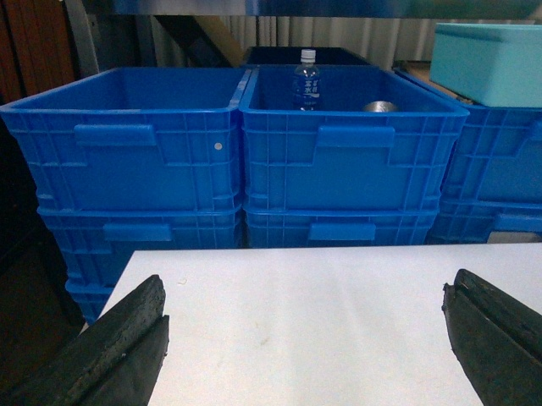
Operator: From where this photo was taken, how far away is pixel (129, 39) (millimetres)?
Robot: 997 mm.
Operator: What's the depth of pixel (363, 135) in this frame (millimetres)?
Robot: 455 mm.
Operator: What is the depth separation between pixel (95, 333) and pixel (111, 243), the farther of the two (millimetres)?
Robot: 469 mm.
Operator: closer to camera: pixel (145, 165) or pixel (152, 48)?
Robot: Pixel (145, 165).
